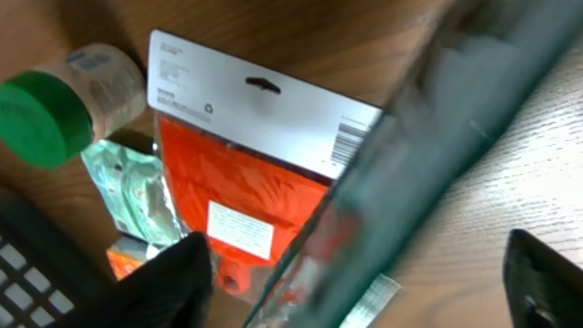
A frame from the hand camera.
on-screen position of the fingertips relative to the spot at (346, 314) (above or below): above
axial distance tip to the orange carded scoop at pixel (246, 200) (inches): 8.4
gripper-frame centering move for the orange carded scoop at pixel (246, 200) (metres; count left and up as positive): 0.087, -0.137
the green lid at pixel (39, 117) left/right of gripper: left
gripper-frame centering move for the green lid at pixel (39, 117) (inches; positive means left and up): 8.1, -1.8
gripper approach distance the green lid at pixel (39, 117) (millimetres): 175
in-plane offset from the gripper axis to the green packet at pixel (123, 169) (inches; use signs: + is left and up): 8.0, -5.0
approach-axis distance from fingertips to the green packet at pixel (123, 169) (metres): 0.243
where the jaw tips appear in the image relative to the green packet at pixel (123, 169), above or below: below
